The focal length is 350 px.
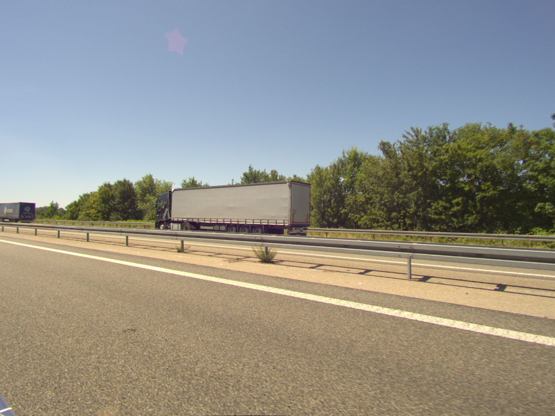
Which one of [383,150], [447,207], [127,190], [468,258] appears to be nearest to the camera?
[468,258]

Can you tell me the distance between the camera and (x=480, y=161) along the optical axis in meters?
25.2

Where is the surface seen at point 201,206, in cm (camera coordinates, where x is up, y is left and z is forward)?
(14, 654, 2929)

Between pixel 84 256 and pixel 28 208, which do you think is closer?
pixel 84 256

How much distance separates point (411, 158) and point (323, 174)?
877 centimetres

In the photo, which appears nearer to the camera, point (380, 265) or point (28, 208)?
point (380, 265)

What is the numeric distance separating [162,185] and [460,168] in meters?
48.0

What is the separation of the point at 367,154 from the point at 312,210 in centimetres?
1125

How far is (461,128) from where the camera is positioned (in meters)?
29.2

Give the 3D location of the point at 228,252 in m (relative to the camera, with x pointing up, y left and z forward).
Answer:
(-1.52, 1.75, 12.07)

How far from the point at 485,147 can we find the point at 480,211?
14.9 ft

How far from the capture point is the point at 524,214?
2577 centimetres

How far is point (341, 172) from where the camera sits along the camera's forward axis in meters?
34.5

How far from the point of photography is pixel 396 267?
349 inches

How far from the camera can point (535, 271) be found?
8.79 metres

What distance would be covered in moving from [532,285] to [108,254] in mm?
11436

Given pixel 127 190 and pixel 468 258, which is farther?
pixel 127 190

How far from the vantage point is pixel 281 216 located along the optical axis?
78.9 ft

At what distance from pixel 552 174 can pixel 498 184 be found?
300 centimetres

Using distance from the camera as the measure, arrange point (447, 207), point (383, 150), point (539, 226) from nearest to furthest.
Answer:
point (539, 226)
point (447, 207)
point (383, 150)

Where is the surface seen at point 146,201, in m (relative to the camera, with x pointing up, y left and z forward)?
(1.13, 25.03, 64.55)

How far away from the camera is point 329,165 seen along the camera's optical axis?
36.2 metres

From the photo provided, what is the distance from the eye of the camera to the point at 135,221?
51.8 metres
